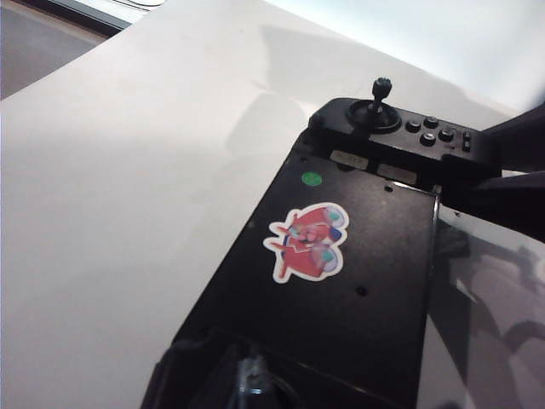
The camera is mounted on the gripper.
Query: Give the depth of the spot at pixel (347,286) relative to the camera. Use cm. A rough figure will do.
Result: 15
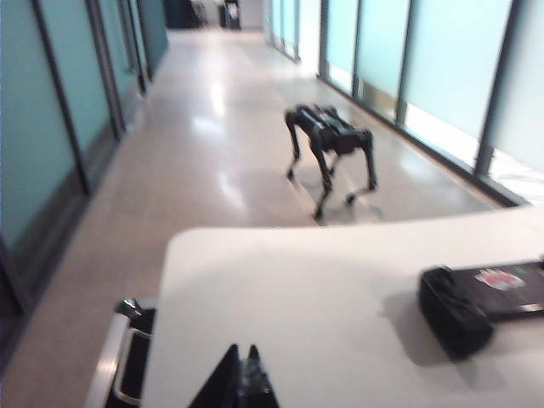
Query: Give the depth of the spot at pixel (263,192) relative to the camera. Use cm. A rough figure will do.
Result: 228
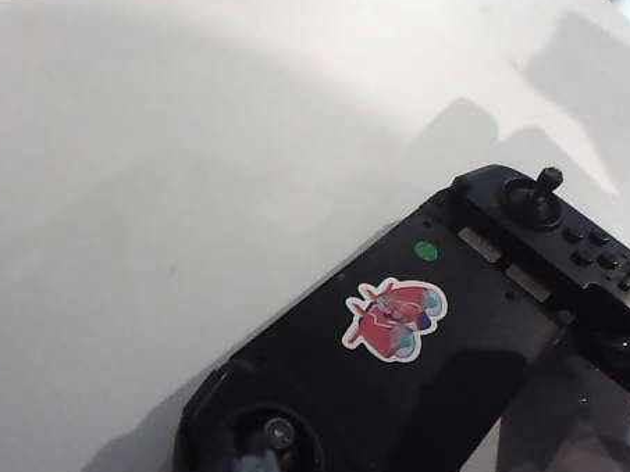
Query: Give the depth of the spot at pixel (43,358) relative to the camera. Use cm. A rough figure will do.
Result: 22
